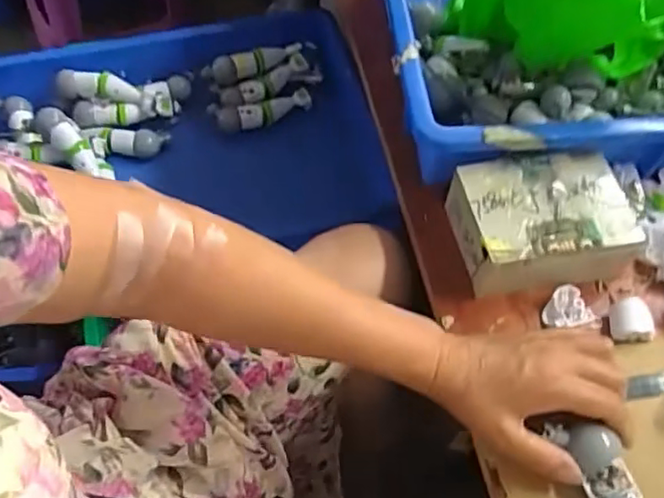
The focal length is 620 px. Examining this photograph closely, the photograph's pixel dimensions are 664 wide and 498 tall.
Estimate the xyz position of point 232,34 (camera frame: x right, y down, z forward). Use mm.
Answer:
(-135, -287, 889)

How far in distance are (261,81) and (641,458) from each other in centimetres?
68.9

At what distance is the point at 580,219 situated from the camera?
0.472m

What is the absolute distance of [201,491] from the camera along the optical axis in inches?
18.19

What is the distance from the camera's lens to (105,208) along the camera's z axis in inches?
13.02

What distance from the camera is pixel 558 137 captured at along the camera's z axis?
48.7cm

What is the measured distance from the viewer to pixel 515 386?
1.277ft

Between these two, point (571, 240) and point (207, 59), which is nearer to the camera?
point (571, 240)

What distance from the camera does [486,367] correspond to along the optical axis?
408 mm

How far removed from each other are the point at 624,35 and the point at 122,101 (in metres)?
0.629

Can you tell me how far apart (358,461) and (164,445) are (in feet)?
1.665

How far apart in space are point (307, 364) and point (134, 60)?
1.861 feet

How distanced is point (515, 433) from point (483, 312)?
0.117m

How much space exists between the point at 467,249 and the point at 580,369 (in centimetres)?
13.3

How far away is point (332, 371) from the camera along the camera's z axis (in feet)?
1.729

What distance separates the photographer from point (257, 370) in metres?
0.492

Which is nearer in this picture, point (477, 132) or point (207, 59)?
point (477, 132)

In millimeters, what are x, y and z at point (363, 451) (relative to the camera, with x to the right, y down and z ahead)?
(47, 305, 897)

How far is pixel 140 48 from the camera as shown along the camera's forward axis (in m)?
0.874

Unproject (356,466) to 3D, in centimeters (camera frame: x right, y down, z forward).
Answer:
(3.8, 32.7, 89.7)
